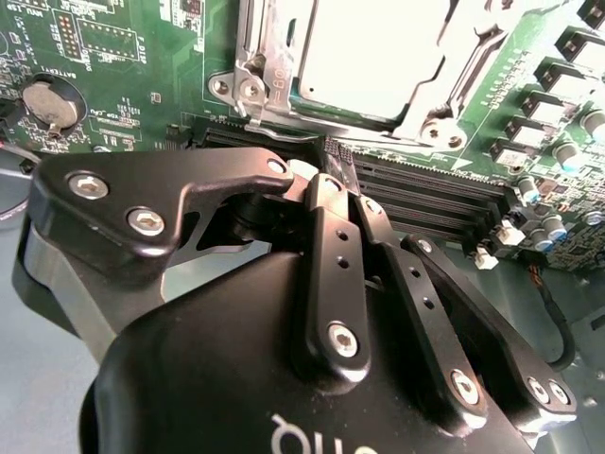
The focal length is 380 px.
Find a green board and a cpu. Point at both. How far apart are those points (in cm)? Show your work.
Green board: pixel (124, 57), depth: about 13.7 cm
Cpu: pixel (364, 57), depth: about 12.2 cm
Gap across the image: about 8.6 cm
Depth gap = 13.7 - 12.2 = 1.5 cm
Distance = sqrt(gap across the image^2 + depth gap^2) = sqrt(8.6^2 + 1.5^2) = 8.7 cm
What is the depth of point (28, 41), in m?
0.135
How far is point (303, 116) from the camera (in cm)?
14.3
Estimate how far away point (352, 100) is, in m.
0.134
